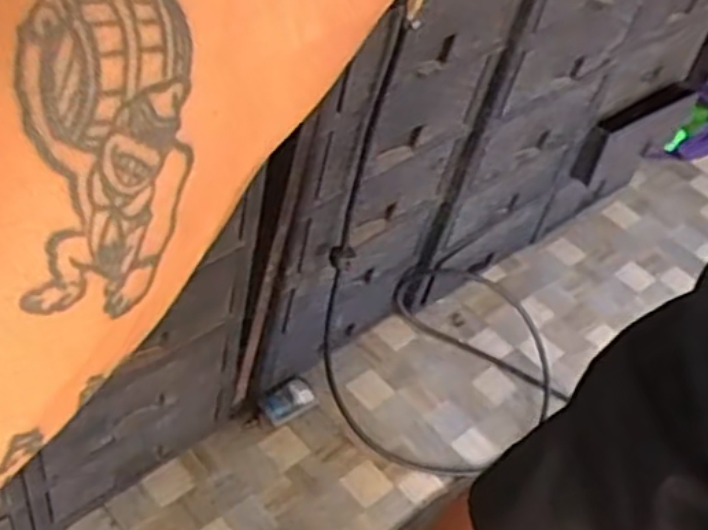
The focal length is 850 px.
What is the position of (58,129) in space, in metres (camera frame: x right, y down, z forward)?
(-0.049, -0.022, 0.136)

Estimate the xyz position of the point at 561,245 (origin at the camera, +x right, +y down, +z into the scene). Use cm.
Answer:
(46.3, -4.3, 199.0)

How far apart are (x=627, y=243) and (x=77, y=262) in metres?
2.02

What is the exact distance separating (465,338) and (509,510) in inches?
47.32

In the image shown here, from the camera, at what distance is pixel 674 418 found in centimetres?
45.0

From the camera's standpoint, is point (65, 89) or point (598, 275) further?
point (598, 275)

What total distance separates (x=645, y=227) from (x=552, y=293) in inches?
15.95

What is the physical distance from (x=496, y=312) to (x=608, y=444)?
129.7 cm

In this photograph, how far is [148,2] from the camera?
0.14 m

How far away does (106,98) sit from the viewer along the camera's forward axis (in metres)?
0.14

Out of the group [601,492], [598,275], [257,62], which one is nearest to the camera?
[257,62]

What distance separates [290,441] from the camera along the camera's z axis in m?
1.44

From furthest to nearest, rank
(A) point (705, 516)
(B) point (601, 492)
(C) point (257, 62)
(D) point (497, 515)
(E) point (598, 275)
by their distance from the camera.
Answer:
(E) point (598, 275) → (D) point (497, 515) → (B) point (601, 492) → (A) point (705, 516) → (C) point (257, 62)

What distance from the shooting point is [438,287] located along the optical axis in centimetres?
171.0

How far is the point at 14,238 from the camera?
0.463ft

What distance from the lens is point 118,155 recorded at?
0.14m

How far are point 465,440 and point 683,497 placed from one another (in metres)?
1.14

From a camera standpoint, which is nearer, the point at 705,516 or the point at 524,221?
the point at 705,516

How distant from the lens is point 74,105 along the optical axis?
0.14 meters

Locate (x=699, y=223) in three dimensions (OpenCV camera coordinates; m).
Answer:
(0.814, -0.097, 2.145)

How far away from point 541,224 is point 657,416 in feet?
4.82

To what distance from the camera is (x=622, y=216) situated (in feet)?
6.90

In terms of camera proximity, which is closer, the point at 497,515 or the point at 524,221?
the point at 497,515
